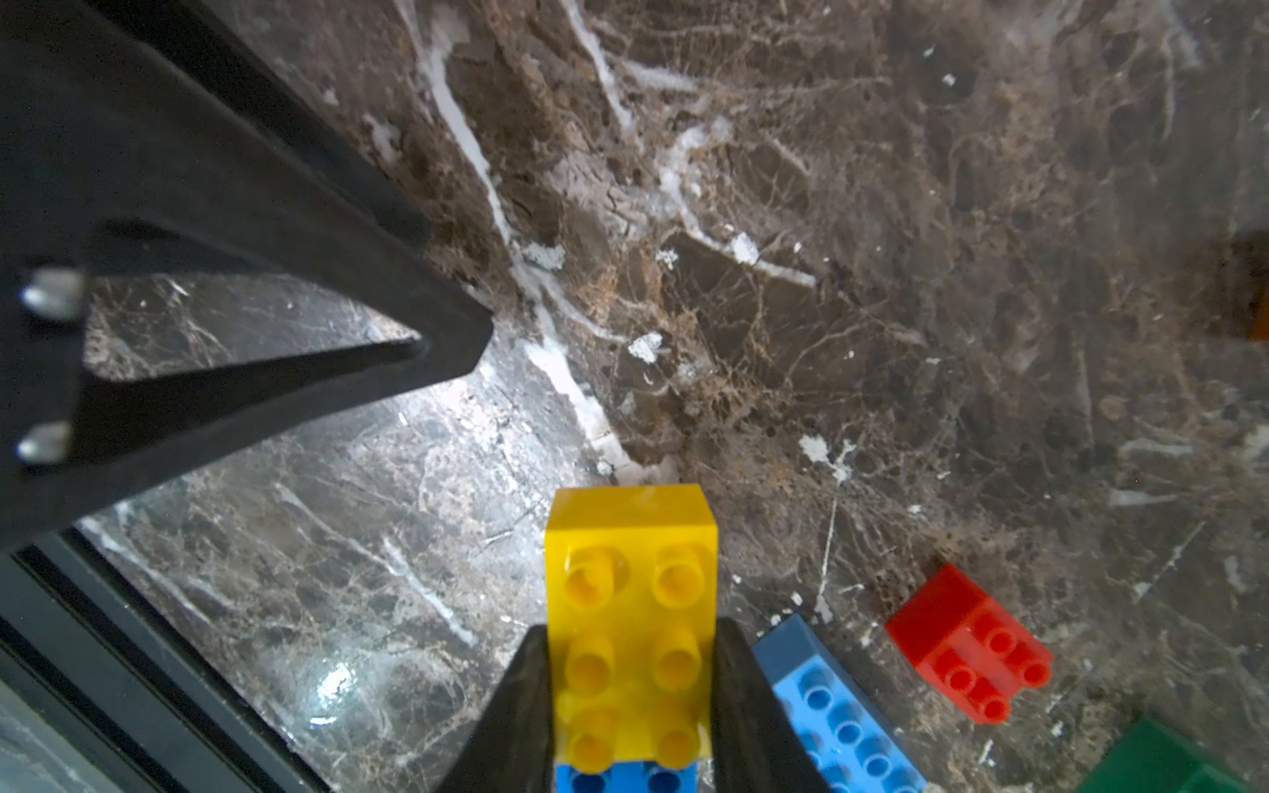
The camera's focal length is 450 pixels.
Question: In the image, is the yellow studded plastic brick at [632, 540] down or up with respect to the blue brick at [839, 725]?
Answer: up

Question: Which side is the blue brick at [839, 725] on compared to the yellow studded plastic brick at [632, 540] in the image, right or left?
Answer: right

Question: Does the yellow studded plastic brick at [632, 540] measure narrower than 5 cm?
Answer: yes

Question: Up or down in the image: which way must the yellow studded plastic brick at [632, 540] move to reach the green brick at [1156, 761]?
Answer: down

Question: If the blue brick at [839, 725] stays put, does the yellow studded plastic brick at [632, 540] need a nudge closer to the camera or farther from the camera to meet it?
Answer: farther

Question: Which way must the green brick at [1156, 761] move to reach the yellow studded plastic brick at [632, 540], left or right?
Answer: left

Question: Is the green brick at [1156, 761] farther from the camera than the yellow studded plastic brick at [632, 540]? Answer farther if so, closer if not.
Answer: farther

